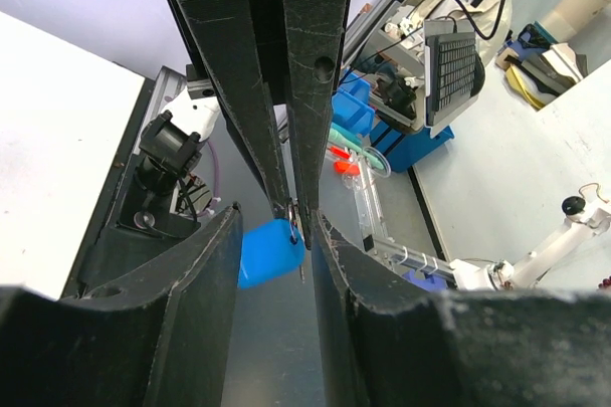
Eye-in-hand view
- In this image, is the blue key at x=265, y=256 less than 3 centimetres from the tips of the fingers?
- Yes
